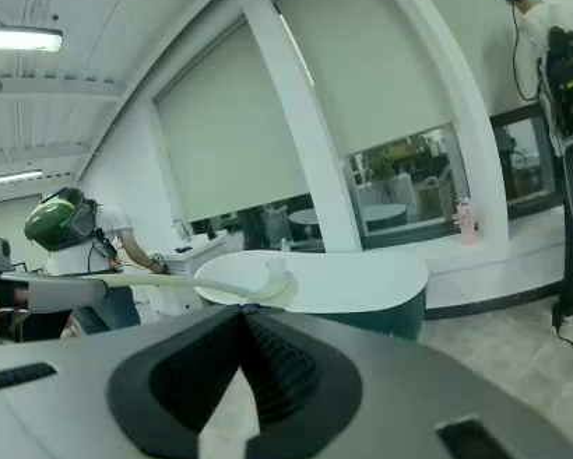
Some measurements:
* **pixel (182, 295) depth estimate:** 1.60m
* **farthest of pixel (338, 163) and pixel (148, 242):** pixel (148, 242)
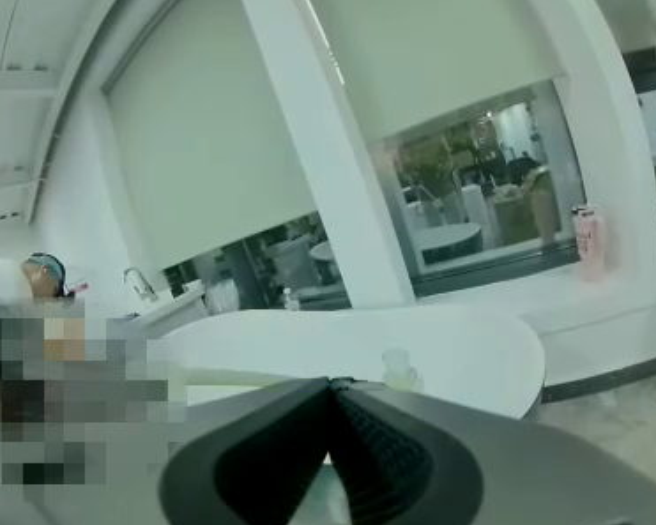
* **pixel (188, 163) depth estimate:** 1.35m
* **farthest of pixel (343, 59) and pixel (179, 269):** pixel (179, 269)
